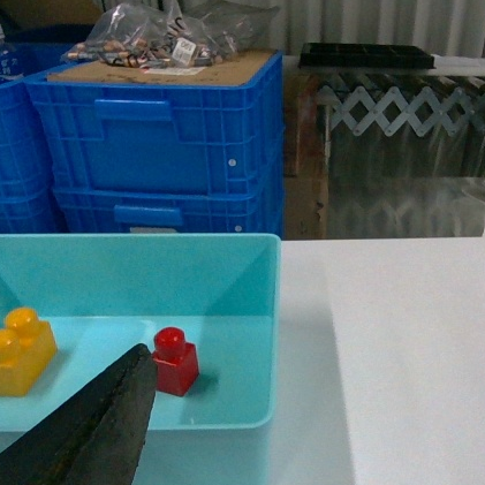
The red block — left of the gripper or not?
yes
How big a vertical shift, in the gripper's own frame, aims the gripper at the red block? Report lengths in meters.
0.210 down
Suppose you drive the end effector forward by 0.4 m. Would you still come up short of the red block?
no
